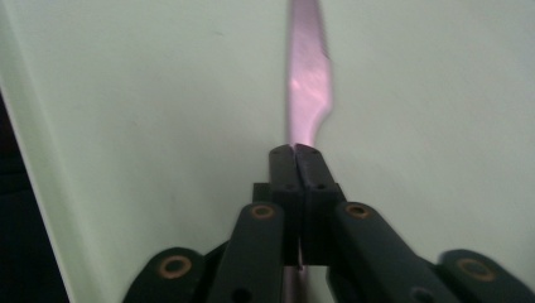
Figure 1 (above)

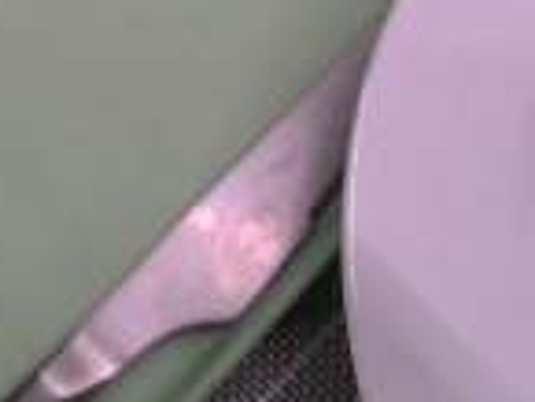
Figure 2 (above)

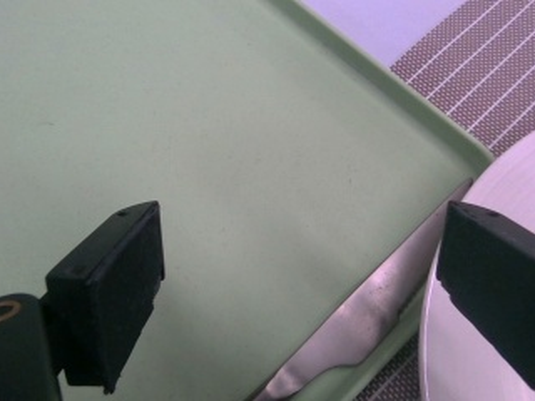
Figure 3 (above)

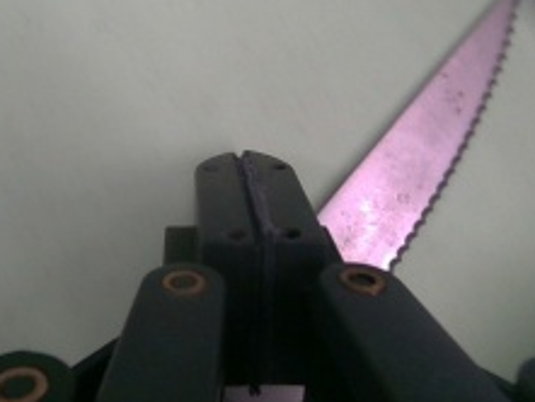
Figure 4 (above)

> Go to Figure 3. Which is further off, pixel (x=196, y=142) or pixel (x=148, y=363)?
pixel (x=196, y=142)
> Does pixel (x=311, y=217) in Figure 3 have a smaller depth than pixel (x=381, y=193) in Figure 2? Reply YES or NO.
NO
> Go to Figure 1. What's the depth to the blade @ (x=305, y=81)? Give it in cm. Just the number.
13.7
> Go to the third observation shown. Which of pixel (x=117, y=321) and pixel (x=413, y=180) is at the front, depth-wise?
pixel (x=117, y=321)
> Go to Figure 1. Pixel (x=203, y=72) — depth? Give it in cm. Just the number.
14.9
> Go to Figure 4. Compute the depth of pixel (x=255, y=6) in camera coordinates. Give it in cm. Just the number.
11.2
